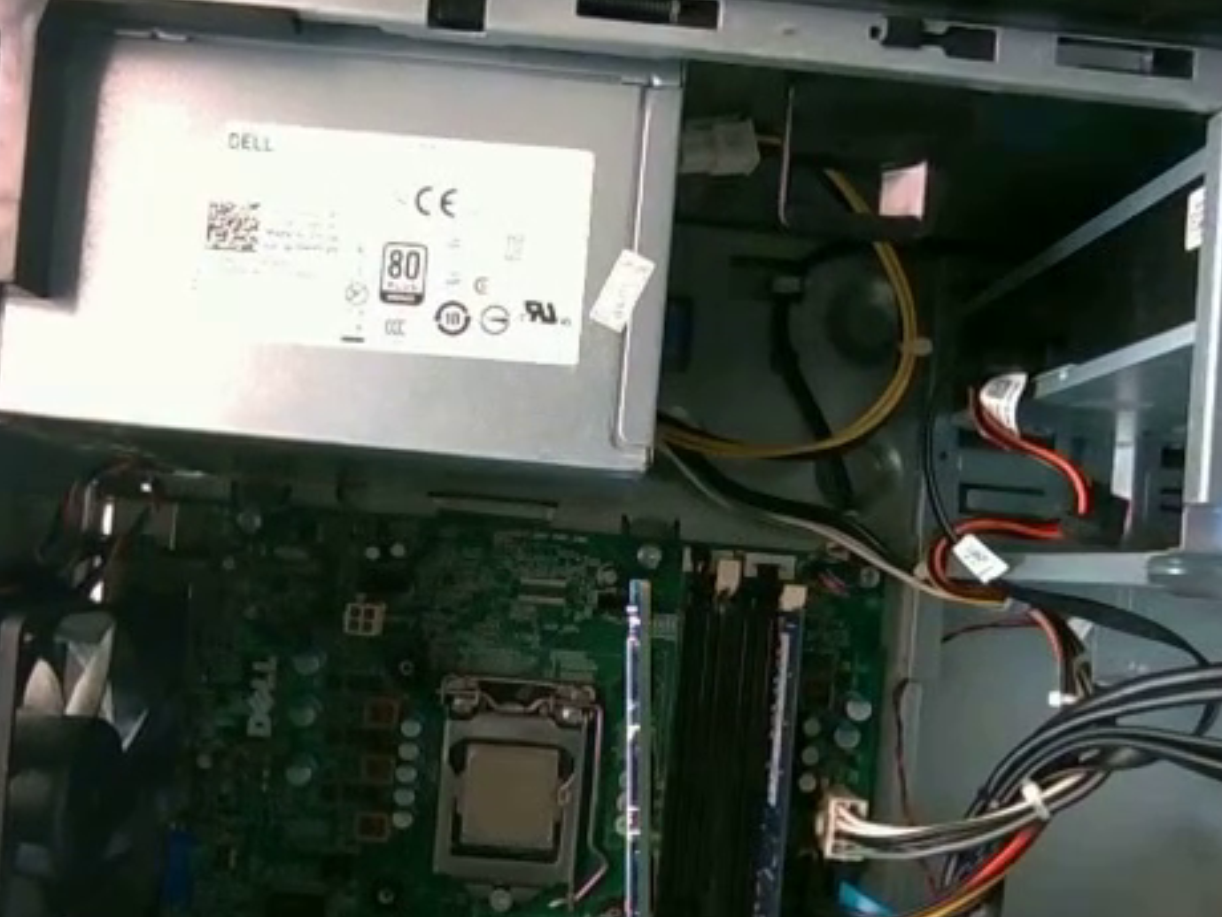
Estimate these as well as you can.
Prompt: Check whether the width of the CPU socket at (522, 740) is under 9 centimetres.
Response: yes

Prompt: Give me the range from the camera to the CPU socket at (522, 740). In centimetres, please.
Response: Somewhere near 34.0 centimetres.

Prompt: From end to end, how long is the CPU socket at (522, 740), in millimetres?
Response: 66 millimetres, roughly.

